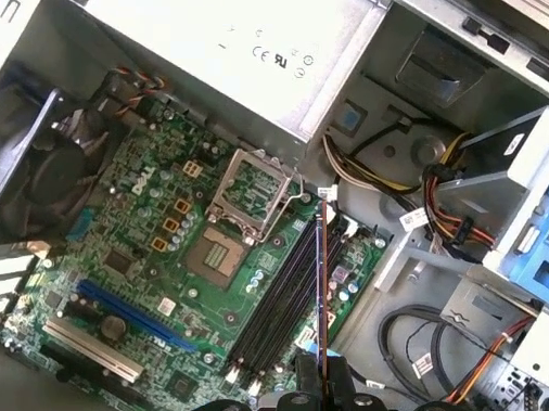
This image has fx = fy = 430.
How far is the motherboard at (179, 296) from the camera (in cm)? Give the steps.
Real size ≈ 24.6 cm
Opposite edges: (119, 410), (257, 152)
Size in pixels = sqrt((257 - 119)^2 + (410 - 152)^2) = 293 px
Depth = focal length * real size / size in pixels = 430 * 24.6 / 293 = 36.1 cm
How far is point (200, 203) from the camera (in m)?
0.354
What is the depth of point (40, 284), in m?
0.357
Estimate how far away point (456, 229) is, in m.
0.337
